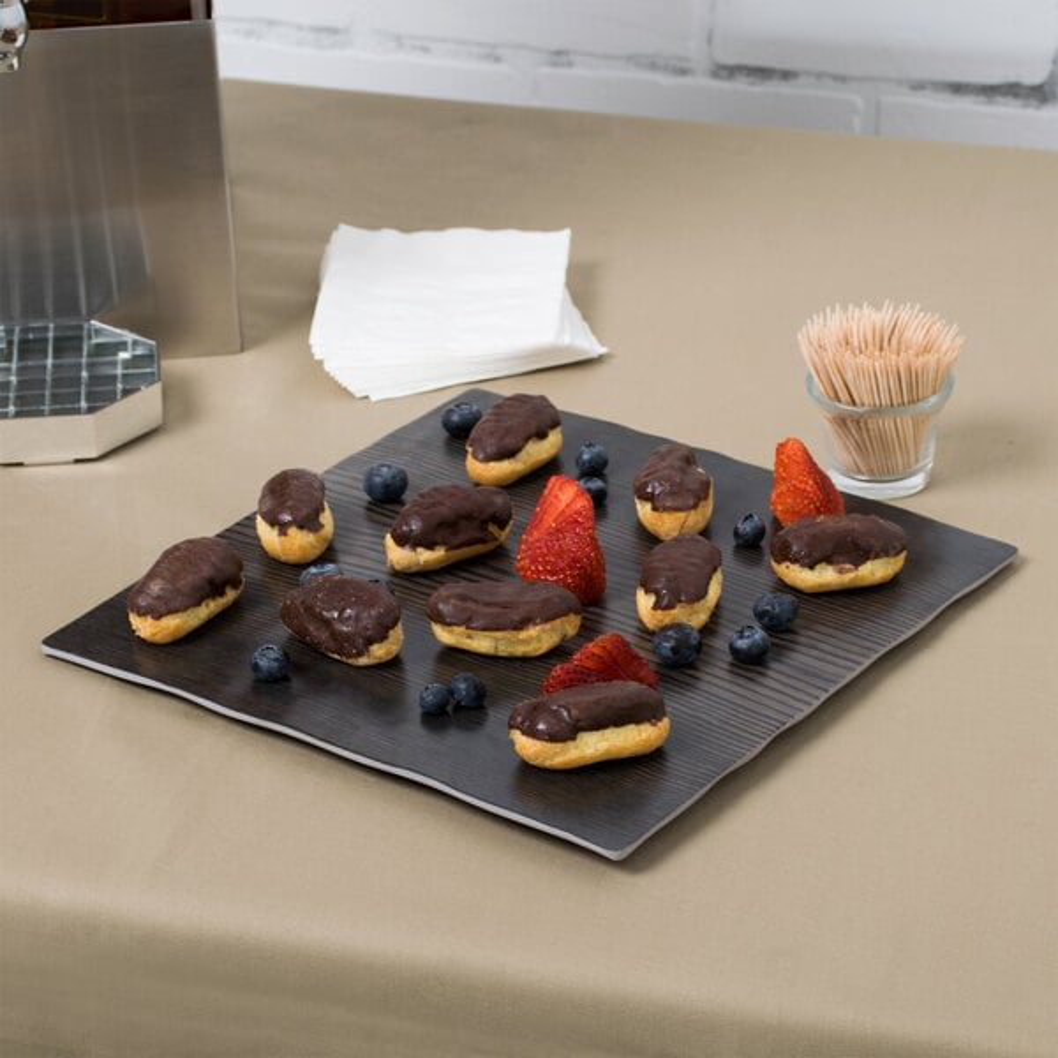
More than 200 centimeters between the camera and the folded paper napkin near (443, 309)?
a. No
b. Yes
a
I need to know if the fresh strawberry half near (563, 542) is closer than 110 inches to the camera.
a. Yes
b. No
a
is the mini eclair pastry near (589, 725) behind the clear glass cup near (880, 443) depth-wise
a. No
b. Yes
a
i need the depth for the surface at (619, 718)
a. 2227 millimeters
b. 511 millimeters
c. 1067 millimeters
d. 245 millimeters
c
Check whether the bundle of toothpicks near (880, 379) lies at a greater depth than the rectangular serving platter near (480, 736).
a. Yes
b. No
a
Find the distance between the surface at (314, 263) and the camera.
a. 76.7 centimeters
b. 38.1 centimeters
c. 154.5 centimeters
c
